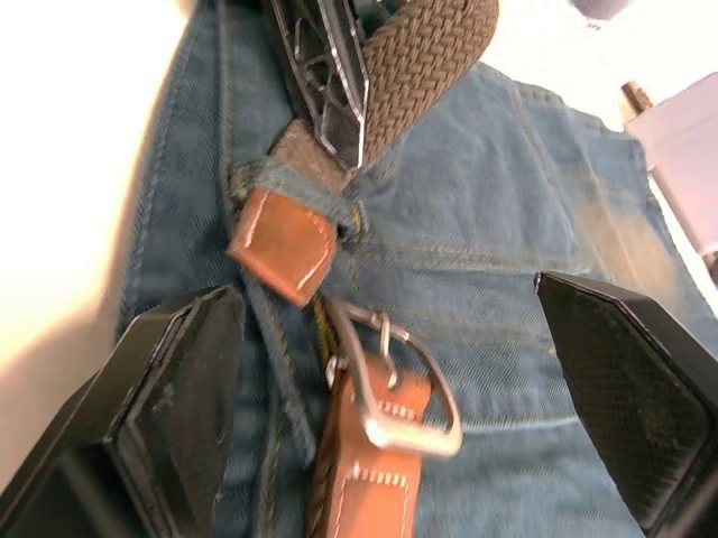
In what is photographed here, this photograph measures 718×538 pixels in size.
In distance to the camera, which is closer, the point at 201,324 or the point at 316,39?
the point at 201,324

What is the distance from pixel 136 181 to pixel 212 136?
0.086 ft

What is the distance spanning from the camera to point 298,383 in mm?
117

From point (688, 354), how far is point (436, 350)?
10.4 centimetres

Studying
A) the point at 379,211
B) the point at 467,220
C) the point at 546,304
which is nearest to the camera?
the point at 546,304

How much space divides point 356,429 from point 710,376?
7.3 centimetres

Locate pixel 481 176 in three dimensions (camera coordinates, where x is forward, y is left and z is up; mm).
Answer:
(253, -72, 52)

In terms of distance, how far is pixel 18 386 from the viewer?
92 mm

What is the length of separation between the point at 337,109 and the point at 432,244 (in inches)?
2.83

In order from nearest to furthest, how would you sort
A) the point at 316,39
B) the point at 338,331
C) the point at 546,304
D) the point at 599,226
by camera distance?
the point at 546,304 → the point at 338,331 → the point at 316,39 → the point at 599,226

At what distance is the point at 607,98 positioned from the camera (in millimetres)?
557

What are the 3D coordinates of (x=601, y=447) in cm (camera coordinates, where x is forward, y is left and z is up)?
(7.8, -4.4, -3.2)

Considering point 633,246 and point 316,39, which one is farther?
point 633,246

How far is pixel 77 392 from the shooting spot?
0.203ft

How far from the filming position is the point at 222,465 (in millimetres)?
83

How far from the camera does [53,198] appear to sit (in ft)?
0.37

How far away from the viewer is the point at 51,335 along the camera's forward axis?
0.326ft

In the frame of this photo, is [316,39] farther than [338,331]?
Yes

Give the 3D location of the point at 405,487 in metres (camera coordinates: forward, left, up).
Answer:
(0.111, -0.012, -0.055)

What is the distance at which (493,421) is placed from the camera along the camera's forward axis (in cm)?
16.6

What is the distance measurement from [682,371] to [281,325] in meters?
0.09

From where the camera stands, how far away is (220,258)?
0.12 metres

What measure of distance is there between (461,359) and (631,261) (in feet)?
0.84
